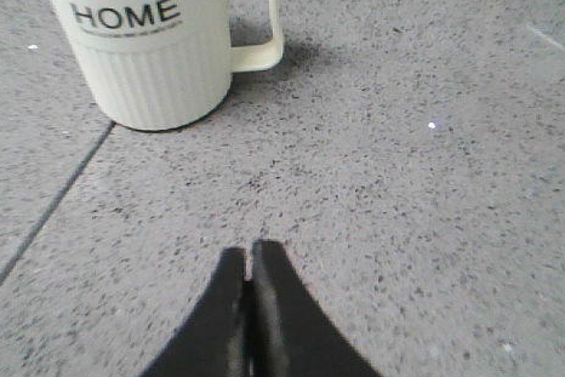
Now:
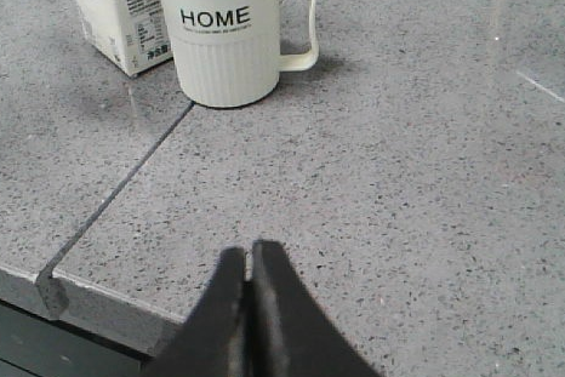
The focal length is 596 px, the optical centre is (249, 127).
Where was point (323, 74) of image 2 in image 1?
[291, 70]
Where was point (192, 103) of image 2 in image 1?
[111, 124]
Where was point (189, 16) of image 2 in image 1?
[86, 13]
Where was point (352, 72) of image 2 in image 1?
[331, 65]
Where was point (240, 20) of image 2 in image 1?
[164, 16]
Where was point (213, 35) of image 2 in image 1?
[126, 40]
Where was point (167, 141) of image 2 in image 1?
[76, 188]
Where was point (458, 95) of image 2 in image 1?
[478, 99]
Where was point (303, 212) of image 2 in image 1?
hidden
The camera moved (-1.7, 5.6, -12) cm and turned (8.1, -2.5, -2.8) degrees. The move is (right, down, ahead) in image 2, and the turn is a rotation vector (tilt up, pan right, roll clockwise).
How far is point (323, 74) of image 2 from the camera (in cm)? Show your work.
Same point in image 1: (291, 70)
Lens distortion: small
With the camera's turn undone = (291, 70) rotated by (-8.1, 2.5, 2.8) degrees = (318, 157)
Shift in y = 157 − 74 = 83 px
Pixels from centre = 157 − 127 = 30 px
Depth = (focal length × move down − pixels from centre × move ahead) / shift = (596 × 5.6 − 30 × (-12)) / 83 = (3337.6 − (-360)) / 83 = 3697.6 / 83 = 44.5 cm
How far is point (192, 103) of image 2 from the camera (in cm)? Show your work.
Same point in image 1: (111, 124)
Lens distortion: small
With the camera's turn undone = (111, 124) rotated by (-8.1, 2.5, 2.8) degrees = (135, 202)
Shift in y = 202 − 103 = 99 px
Pixels from centre = 202 − 127 = 75 px
Depth = (focal length × move down − pixels from centre × move ahead) / shift = (596 × 5.6 − 75 × (-12)) / 99 = (3337.6 − (-900)) / 99 = 4237.6 / 99 = 42.8 cm
